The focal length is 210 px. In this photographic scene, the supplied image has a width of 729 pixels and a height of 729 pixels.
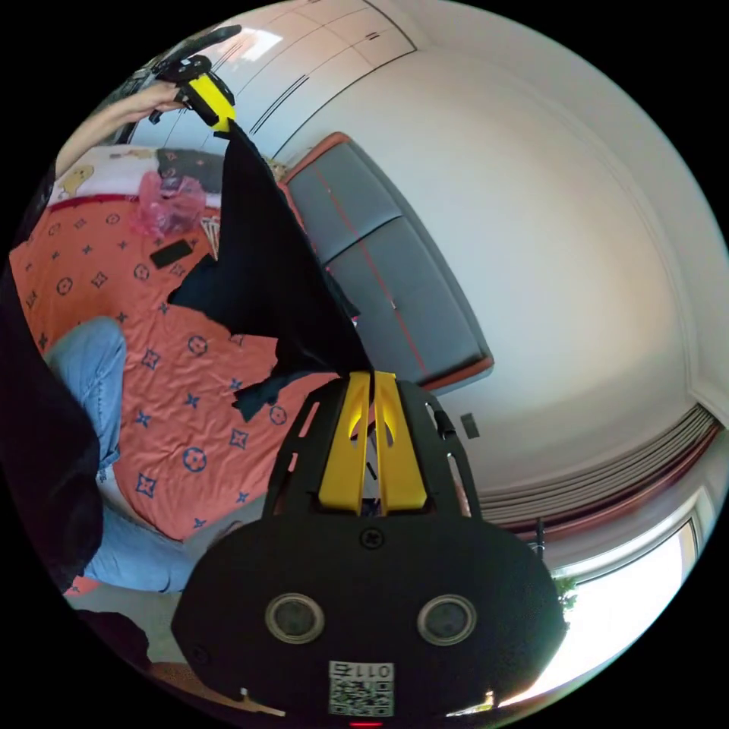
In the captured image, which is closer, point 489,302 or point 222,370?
point 222,370

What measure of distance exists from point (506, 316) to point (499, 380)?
1.174 feet

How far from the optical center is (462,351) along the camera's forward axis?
1.061 metres

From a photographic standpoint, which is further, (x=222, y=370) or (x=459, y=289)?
(x=459, y=289)

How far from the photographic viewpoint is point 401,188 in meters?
1.003

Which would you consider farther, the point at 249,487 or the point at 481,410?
the point at 481,410

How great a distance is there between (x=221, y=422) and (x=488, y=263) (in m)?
1.376

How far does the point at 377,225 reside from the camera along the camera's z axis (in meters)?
1.114

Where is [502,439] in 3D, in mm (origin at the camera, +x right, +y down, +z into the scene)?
(842, 420, 1127)

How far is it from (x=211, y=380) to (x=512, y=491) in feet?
5.877

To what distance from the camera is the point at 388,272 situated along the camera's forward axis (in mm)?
1142

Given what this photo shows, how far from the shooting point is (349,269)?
48.48 inches

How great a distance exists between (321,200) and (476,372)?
1.502 m

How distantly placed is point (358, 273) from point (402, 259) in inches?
11.04

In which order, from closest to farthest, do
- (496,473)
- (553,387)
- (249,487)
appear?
(249,487) → (553,387) → (496,473)

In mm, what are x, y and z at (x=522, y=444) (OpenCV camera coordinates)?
(974, 455, 1072)

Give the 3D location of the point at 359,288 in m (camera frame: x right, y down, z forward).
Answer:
(-0.042, -0.495, 1.228)

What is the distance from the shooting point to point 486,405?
1.130 metres

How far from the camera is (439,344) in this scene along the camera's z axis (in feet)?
3.622

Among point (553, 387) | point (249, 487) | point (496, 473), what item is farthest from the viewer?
point (496, 473)

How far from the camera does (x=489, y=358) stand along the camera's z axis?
0.976 metres

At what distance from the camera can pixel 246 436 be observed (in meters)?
0.631

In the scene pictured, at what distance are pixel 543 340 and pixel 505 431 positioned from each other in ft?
1.900
